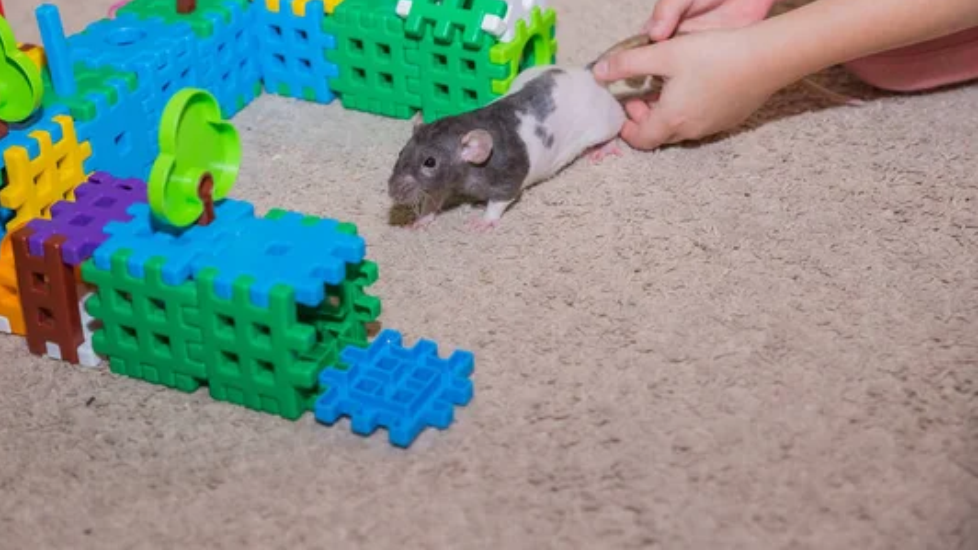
Estimate the camera's range to the point at (899, 135). [meters]

1.119

Along the viewing direction, how far away is the blue plastic block near (285, 256), in meters?

0.933

From the camera, how far is the green plastic block near (374, 54), in meters?

1.150

What's the distance to the interlocking puzzle block near (396, 389) from the camera position, in meters?

0.936

I wonder if the point at (574, 389) is further away from the camera than the point at (394, 46).

No.

distance from camera to the point at (842, 102), in meters?

1.150

